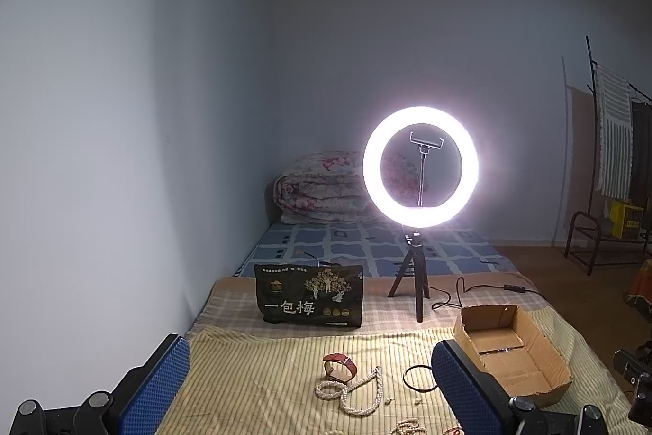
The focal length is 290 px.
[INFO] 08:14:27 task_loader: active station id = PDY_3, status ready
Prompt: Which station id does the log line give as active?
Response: PDY_3

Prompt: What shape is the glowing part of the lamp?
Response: A round ring.

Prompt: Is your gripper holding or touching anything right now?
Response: No, there is nothing between my gripper's open fingers.

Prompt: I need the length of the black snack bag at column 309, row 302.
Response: 243 mm

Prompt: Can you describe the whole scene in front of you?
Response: I see a bed in a plain-walled room, covered with a yellow striped cloth and other patterned fabrics, with folded floral bedding at the back. A lit lamp on a small tripod stands on it, along with a black printed bag, an open cardboard box, a rope and a few small items. A rack with cloth hanging on it stands on the right side of the room.

